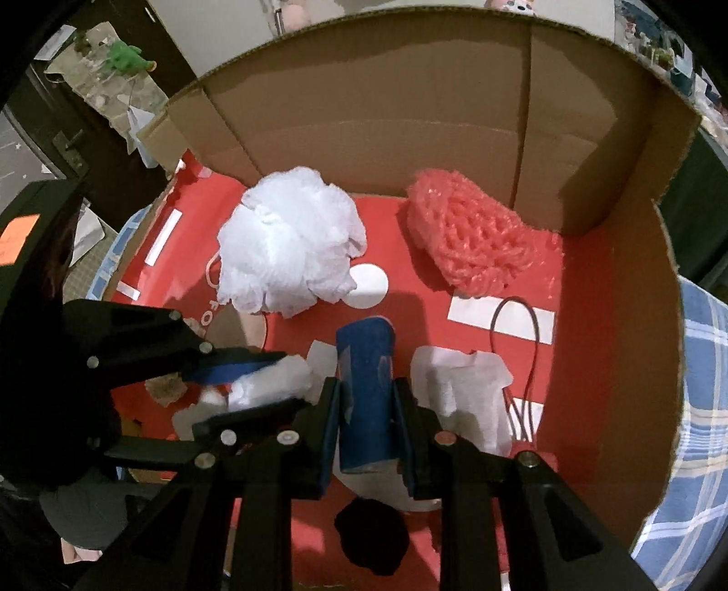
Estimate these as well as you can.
> Work out whether point (382, 82) or point (347, 298) is the more distant one.
Point (347, 298).
> Estimate the real-world distance between point (163, 234) and point (370, 367).
9.2 inches.
> How far into the scene is point (250, 307), counting from the camera?
6.0 inches.
> Point (163, 234) vs point (482, 115): is the first one farther from the camera? Return a boolean.
True
> Please estimate how far point (347, 298) lies from point (250, 307).
2.3 inches.
> Range to point (465, 122)?
4.6 inches.
> I'd like the distance from the camera to point (370, 367).
4.6 inches.
